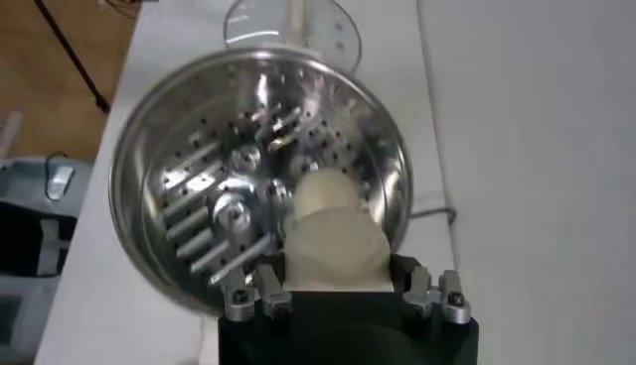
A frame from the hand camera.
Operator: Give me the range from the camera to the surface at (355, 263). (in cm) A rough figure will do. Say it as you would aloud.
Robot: twenty-two centimetres
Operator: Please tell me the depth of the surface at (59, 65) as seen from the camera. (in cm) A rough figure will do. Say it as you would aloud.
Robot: one hundred thirty-nine centimetres
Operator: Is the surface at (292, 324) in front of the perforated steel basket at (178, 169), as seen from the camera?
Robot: yes
